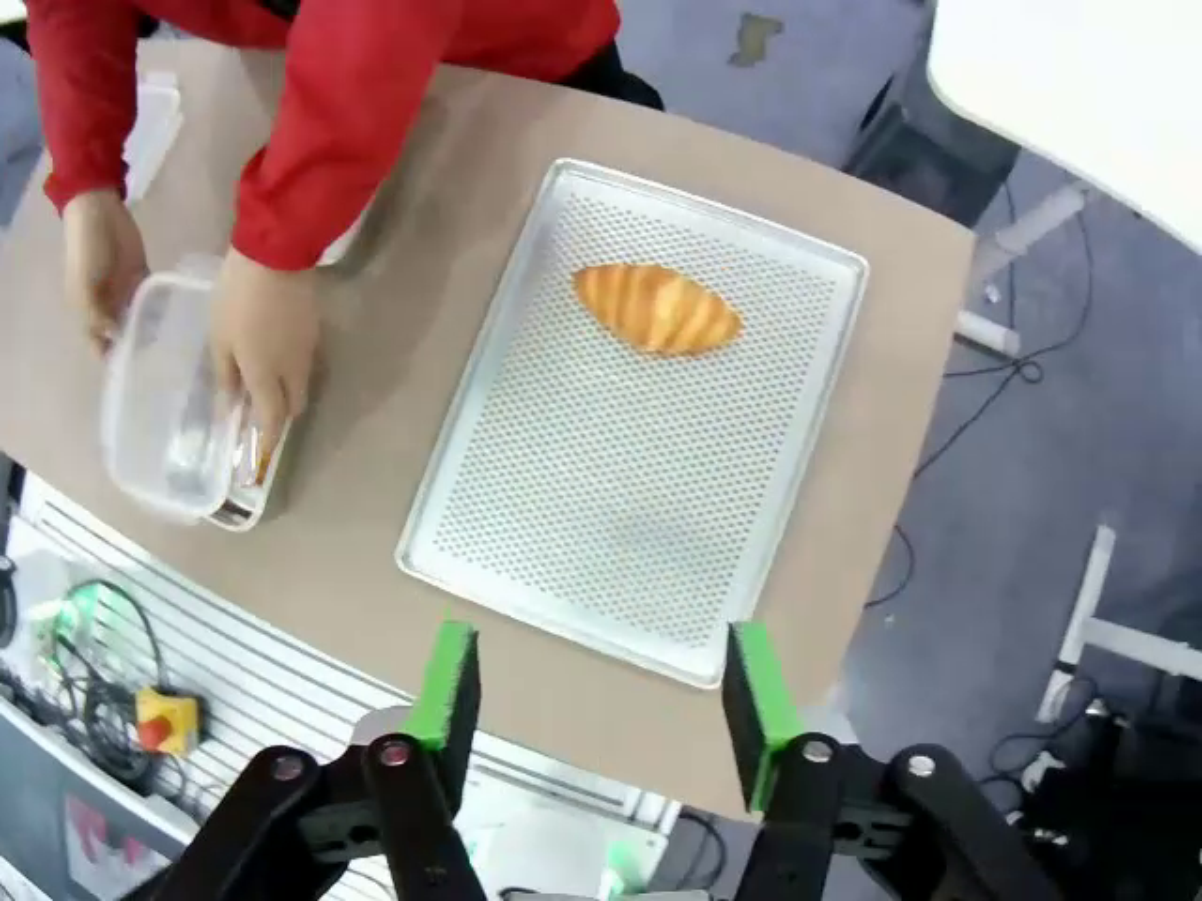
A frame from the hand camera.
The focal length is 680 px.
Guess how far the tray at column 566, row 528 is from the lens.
About 586mm
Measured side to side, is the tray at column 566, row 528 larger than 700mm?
No
